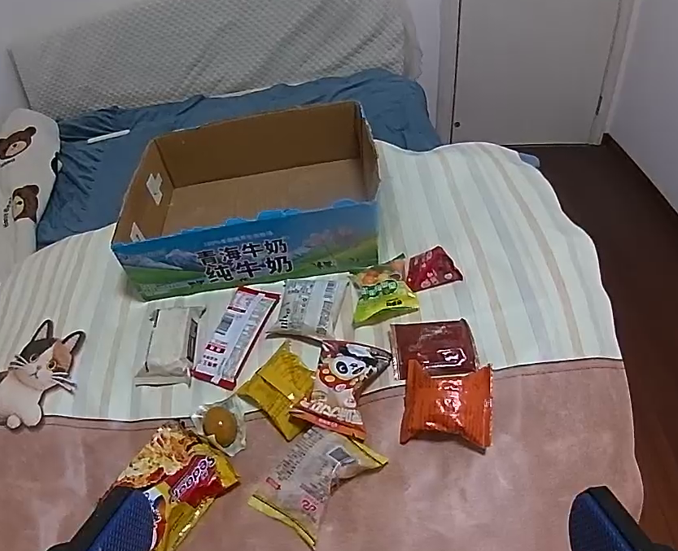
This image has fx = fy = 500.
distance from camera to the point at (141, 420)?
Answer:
1.8 feet.
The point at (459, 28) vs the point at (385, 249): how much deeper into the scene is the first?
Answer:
Close to 4.2 feet.
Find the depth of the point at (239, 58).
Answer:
Roughly 6.1 feet.
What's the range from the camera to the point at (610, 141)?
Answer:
Depth: 7.6 feet.
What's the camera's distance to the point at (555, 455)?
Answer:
Somewhere near 1.5 feet.
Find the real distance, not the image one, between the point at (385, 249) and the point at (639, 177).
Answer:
It's about 6.8 feet.
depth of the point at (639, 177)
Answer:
6.9 feet or so.
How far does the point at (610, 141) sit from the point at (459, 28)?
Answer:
Roughly 3.4 feet.
